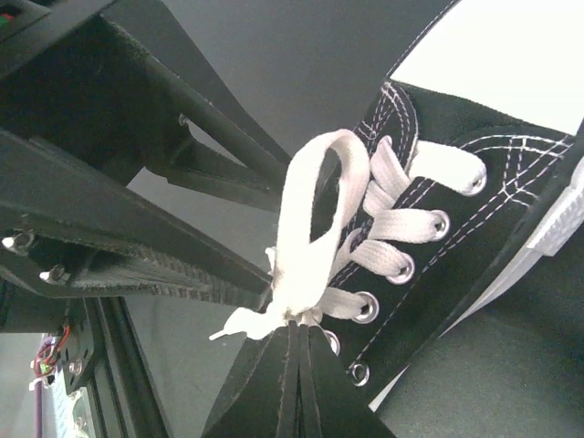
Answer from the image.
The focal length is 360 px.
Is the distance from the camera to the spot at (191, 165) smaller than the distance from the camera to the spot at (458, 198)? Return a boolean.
False
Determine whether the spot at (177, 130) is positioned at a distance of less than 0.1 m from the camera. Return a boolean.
False
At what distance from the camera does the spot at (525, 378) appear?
About 0.119 m from the camera.
